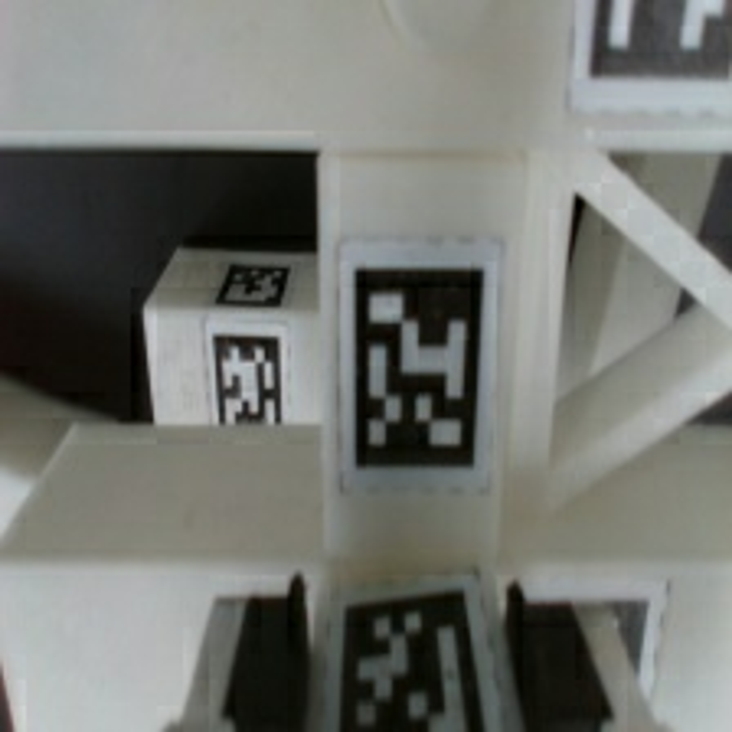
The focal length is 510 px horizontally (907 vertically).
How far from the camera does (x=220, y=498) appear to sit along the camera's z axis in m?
0.097

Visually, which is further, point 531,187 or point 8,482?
point 8,482

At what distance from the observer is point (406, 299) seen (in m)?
0.076

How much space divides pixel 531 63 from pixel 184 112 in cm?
4.7

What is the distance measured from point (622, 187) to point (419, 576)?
0.046 m

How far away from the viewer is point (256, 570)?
84 mm

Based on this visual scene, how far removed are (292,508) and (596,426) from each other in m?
0.054

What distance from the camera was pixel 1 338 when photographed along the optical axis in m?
0.189

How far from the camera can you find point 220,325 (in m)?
0.151

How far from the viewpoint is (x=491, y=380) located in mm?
79

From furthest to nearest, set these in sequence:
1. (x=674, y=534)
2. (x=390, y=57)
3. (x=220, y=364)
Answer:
(x=220, y=364) → (x=674, y=534) → (x=390, y=57)

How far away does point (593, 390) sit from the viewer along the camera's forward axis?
9.4 cm

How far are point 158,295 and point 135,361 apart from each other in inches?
1.71

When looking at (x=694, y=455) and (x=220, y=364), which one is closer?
(x=694, y=455)

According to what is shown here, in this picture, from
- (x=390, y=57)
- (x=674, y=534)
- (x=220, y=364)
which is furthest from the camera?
(x=220, y=364)

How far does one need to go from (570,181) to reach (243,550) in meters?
0.061

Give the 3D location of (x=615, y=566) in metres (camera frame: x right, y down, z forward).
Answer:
(0.039, 0.018, 0.082)

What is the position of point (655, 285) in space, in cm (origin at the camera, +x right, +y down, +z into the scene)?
(8.3, -1.2, 15.1)

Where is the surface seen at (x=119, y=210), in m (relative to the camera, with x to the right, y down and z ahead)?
(-0.087, -0.029, 0.178)

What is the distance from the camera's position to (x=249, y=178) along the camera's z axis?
6.93 inches

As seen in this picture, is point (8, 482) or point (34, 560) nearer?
point (34, 560)

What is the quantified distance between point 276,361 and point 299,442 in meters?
0.049

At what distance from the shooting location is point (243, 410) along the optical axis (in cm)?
15.6
